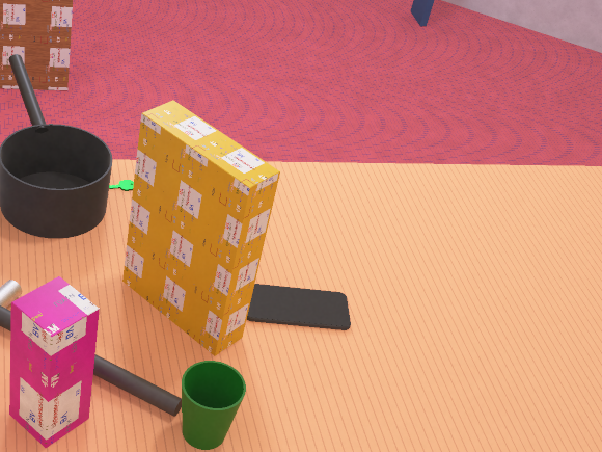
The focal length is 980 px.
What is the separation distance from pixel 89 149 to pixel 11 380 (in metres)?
0.495

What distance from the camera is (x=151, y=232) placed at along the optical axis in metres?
1.329

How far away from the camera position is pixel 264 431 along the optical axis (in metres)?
1.263

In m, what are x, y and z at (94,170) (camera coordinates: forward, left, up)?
(1.559, 0.331, 0.089)

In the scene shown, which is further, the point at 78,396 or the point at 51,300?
the point at 78,396

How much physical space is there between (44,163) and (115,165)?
4.91 inches

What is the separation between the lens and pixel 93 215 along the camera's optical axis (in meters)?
1.482

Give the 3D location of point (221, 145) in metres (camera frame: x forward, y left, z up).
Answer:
(1.220, 0.099, 0.100)

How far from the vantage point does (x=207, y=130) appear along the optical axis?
4.069 feet

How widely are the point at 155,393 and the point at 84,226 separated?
0.348m

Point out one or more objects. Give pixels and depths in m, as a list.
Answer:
- hammer [103,366]: 1.260 m
- cup [212,393]: 1.240 m

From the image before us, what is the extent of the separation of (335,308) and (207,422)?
34.9 cm

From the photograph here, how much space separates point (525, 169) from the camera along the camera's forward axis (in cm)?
187.7

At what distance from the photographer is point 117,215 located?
1.536 m

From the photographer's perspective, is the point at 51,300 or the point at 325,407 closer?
the point at 51,300

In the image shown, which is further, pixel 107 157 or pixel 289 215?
pixel 289 215

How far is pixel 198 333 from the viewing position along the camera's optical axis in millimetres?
1348

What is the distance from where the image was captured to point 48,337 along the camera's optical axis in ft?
3.470
